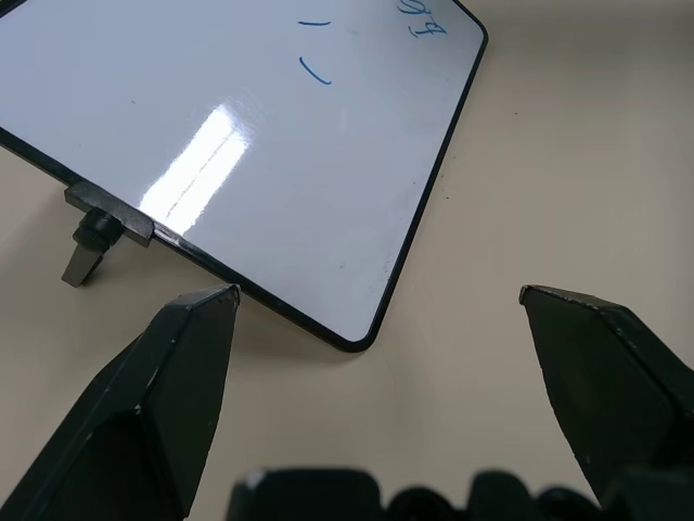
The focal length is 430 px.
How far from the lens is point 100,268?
21.2cm

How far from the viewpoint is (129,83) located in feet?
0.58

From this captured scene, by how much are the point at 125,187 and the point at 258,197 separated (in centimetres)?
5.4

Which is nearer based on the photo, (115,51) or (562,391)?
(562,391)

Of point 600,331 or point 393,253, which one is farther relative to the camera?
point 393,253

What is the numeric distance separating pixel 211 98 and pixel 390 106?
0.334ft

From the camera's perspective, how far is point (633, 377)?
0.07 metres

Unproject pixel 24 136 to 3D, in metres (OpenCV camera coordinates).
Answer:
(-0.120, -0.047, 0.157)

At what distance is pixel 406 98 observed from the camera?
0.25m

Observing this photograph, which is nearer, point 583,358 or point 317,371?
point 583,358

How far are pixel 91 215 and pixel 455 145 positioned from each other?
0.666 ft

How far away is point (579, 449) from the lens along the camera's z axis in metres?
0.08

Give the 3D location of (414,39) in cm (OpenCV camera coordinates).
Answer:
(4.3, -14.3, 27.2)

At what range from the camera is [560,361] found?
0.283 feet

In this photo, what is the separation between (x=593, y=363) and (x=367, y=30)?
0.24m

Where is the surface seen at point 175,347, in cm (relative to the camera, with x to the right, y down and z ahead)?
(-2.6, 1.3, 6.6)

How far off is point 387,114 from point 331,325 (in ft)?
0.42

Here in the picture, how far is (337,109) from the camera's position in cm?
22.9

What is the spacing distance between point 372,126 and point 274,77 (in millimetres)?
57

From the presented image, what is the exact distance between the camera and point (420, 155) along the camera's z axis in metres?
0.24

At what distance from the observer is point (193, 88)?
19.2 centimetres
